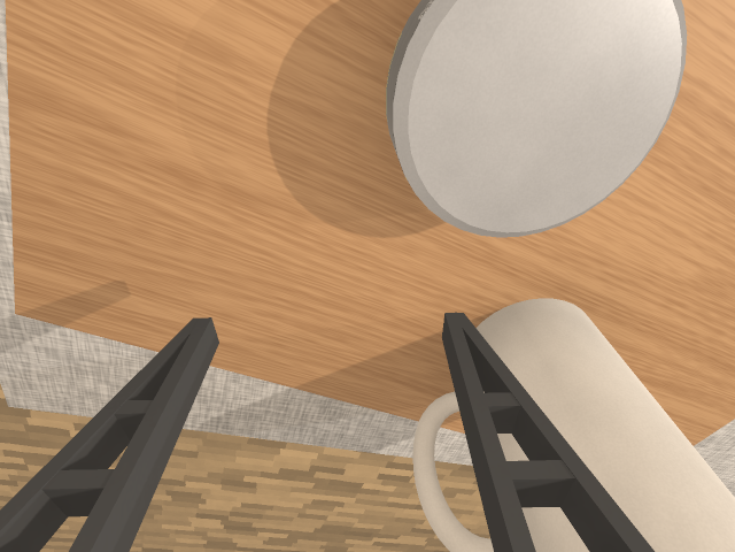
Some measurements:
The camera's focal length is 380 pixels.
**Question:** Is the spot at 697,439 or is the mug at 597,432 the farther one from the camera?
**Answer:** The spot at 697,439.

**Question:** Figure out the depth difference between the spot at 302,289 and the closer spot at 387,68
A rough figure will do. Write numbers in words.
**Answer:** Five centimetres.

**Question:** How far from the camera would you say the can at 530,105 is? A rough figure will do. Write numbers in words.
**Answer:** Eleven centimetres.

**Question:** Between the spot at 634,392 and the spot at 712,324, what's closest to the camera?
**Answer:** The spot at 634,392.

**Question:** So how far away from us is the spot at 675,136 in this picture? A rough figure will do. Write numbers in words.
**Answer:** Fifteen centimetres.

